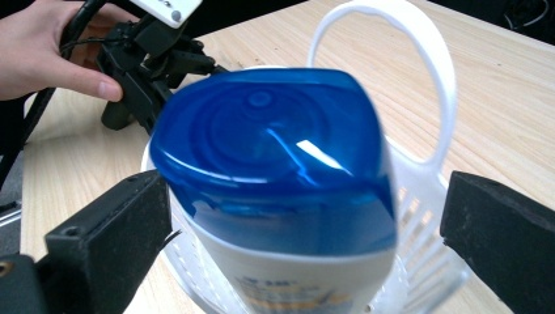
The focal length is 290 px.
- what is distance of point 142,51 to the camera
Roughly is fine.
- 237 millimetres
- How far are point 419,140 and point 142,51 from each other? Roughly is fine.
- 260 millimetres
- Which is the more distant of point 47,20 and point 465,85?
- point 465,85
